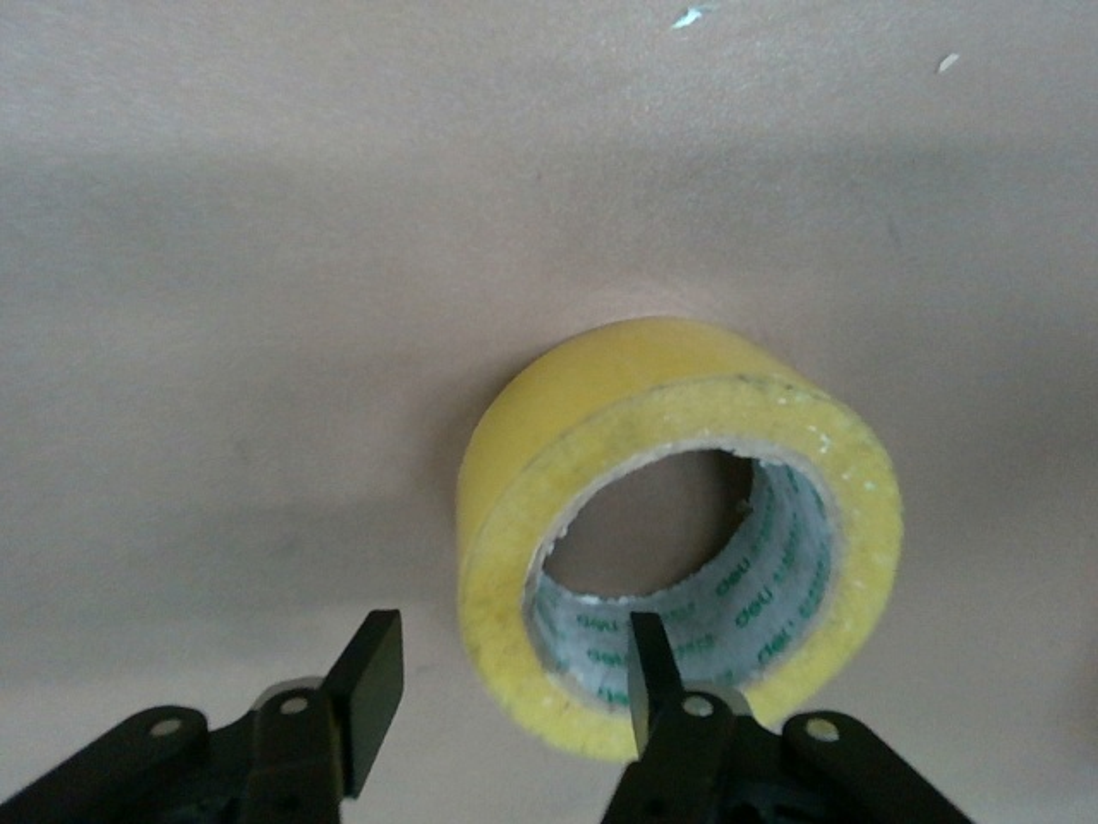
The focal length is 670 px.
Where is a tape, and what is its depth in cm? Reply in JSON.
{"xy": [678, 533], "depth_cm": 20.9}
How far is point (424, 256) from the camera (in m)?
0.17
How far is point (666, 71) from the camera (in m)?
0.16
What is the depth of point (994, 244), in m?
0.19
